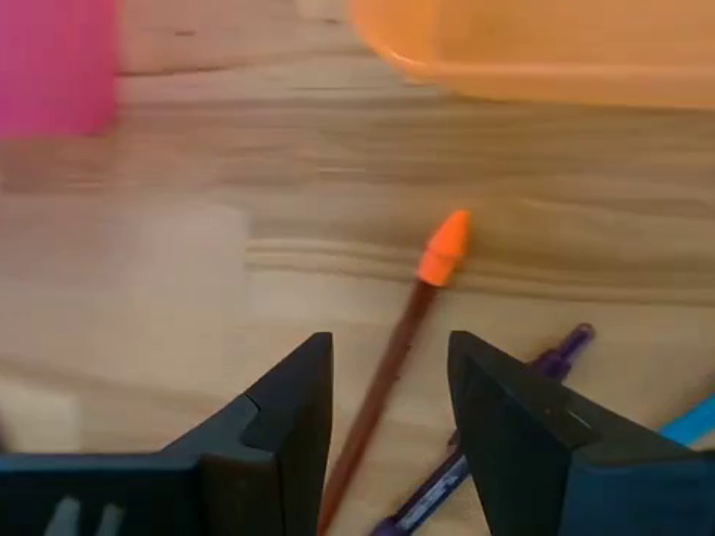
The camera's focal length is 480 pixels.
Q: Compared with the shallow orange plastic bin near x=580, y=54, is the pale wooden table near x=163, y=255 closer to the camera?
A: No.
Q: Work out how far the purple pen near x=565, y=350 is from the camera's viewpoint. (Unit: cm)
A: About 15.5 centimeters from the camera.
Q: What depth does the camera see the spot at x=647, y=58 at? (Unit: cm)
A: Roughly 13.9 centimeters.
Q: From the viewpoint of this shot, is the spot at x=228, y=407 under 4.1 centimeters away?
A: No.
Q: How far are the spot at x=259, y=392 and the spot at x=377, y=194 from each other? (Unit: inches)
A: That's roughly 4.1 inches.
